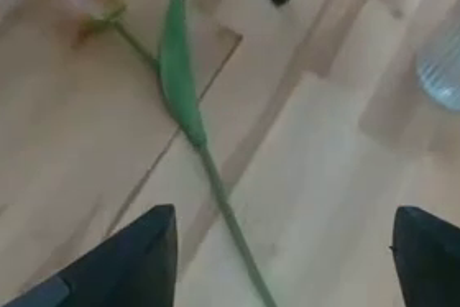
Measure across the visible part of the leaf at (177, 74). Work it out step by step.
Actual span ≈ 8.2 cm
Opposite edges: (167, 7), (187, 138)
Span in the image = sqrt((187 - 167)^2 + (138 - 7)^2) = 133 px
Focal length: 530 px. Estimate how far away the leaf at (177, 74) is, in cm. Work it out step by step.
Distance = focal length * actual span / span in the image = 530 * 8.2 / 133 = 32.7 cm
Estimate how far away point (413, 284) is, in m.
0.095
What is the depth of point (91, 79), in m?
0.313
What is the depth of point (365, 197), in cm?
30.9
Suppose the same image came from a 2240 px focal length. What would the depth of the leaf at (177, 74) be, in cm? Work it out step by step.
Distance = focal length * actual span / span in the image = 2240 * 8.2 / 133 = 138.1 cm
